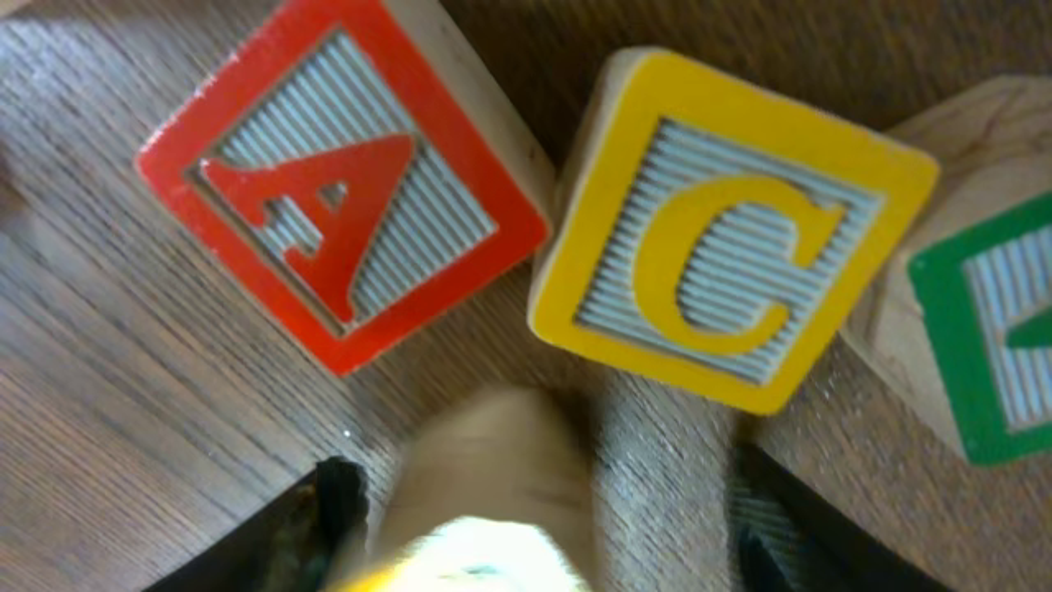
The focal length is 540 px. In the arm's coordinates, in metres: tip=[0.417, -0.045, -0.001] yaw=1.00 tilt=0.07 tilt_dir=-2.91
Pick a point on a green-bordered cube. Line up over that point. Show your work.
Green-bordered cube: at (980, 273)
Where the gripper would land: (521, 485)
Offset right in the picture ≈ 0.045 m
Offset up in the picture ≈ 0.050 m
Picture right, in the arm's axes = (cos(yaw), sin(yaw)) = (cos(1.00), sin(1.00)) = (0.540, 0.841)
Picture up, in the arm's axes = (-sin(yaw), cos(yaw)) = (-0.841, 0.540)
Move = offset right × picture right + offset up × picture up = 0.045 × (0.540, 0.841) + 0.050 × (-0.841, 0.540) = (-0.018, 0.065) m
Target = tip + move = (0.417, -0.045) + (-0.018, 0.065) = (0.399, 0.020) m
Length of the move = √((-0.018)² + 0.065²) = 0.067 m
Lined up before moving (within 0.02 m)? 0.067 ≥ 0.02, so no
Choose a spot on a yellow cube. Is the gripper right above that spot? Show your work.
Yellow cube: at (743, 203)
Where the gripper would land: (521, 485)
Offset right in the picture ≈ 0.022 m
Offset up in the picture ≈ 0.057 m
Picture right, in the arm's axes = (cos(yaw), sin(yaw)) = (cos(1.00), sin(1.00)) = (0.540, 0.841)
Picture up, in the arm's axes = (-sin(yaw), cos(yaw)) = (-0.841, 0.540)
Move = offset right × picture right + offset up × picture up = 0.022 × (0.540, 0.841) + 0.057 × (-0.841, 0.540) = (-0.036, 0.049) m
Target = tip + move = (0.417, -0.045) + (-0.036, 0.049) = (0.381, 0.004) m
Length of the move = √((-0.036)² + 0.049²) = 0.061 m
Lined up (within 0.02 m)? 0.061 ≥ 0.02, so no
